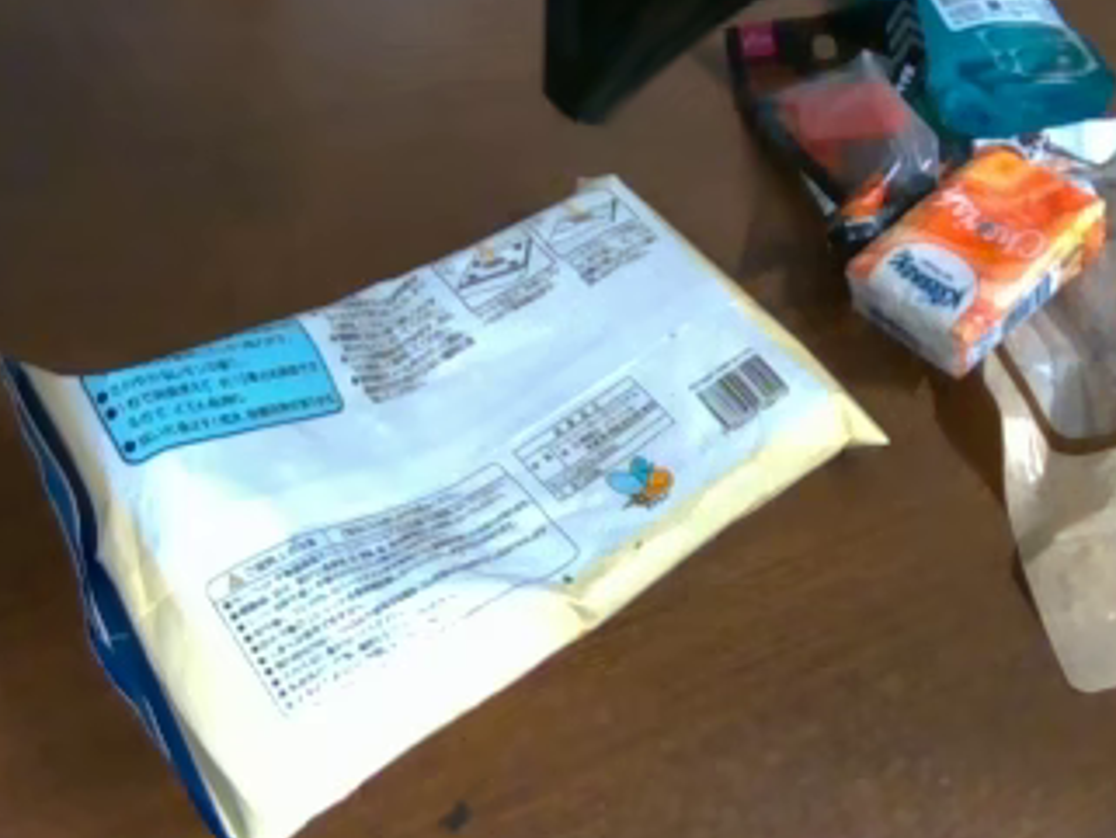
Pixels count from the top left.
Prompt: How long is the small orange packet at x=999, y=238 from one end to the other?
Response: ~8.0 cm.

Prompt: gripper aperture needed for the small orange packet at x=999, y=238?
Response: ~5.3 cm.

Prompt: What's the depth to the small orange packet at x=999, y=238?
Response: ~37.6 cm.

